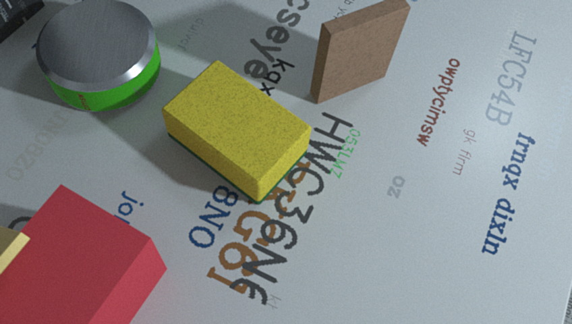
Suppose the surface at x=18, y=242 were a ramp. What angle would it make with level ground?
40°.
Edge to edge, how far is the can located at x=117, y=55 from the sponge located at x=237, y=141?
35 mm.
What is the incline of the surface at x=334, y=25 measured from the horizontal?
0°.
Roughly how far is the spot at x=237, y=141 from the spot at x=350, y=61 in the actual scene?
101 mm.
